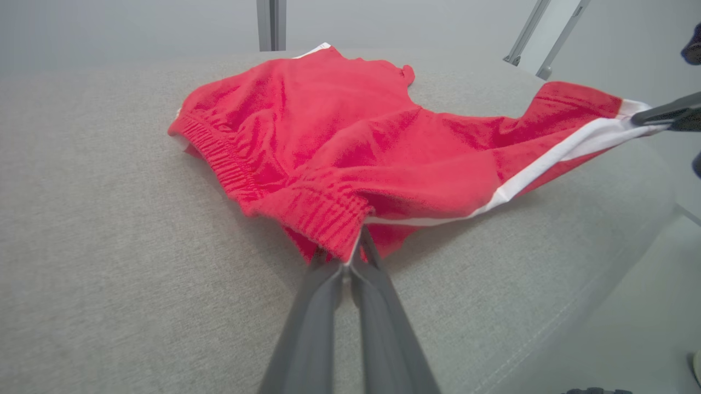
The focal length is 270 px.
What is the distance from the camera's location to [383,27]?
0.759m

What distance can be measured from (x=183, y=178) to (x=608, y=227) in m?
0.385

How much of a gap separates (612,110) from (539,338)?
17.2 centimetres

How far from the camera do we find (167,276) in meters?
0.148

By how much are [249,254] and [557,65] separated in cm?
127.3

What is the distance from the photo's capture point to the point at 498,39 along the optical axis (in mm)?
1006

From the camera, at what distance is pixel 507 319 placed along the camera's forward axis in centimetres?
17.9

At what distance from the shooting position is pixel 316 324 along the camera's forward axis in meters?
0.063

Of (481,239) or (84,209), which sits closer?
(84,209)

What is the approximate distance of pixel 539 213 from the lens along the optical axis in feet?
0.812

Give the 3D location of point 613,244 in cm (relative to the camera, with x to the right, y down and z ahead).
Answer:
(25.1, 5.2, 25.0)

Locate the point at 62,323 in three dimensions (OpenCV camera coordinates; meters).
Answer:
(-0.140, 0.065, 0.125)

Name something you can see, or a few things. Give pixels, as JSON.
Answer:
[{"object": "shorts", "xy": [339, 126]}, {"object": "elastic waistband", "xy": [322, 216]}]

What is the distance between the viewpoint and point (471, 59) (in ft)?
1.682

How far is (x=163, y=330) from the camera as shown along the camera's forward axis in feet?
0.436

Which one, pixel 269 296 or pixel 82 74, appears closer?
pixel 269 296

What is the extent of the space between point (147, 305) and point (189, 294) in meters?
0.020

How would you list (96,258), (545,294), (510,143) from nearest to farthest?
(96,258) < (545,294) < (510,143)
